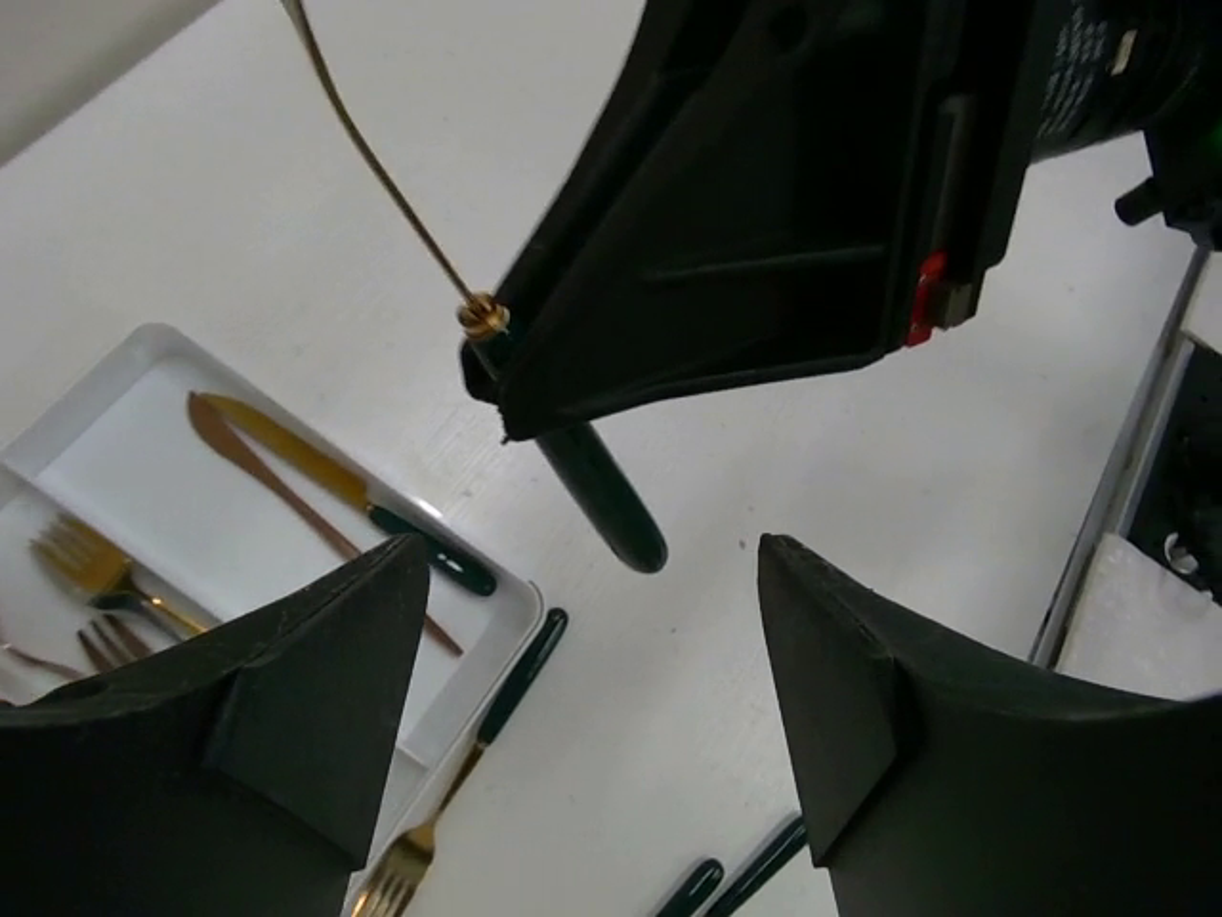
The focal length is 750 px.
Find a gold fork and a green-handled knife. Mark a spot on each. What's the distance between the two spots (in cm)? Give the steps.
Gold fork: at (79, 554), depth ≈ 37.1 cm
Green-handled knife: at (249, 419), depth ≈ 42.0 cm
Offset in the image plane ≈ 9.5 cm
Depth offset = 42.0 − 37.1 = 4.9 cm
Straight-line distance = √(offset in the image plane² + depth offset²) = √(9.5² + 4.9²) = 10.7 cm
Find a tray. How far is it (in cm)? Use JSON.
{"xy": [117, 457], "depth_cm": 40.1}
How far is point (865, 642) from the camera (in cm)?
8.8
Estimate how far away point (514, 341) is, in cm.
13.4
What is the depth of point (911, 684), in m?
0.07
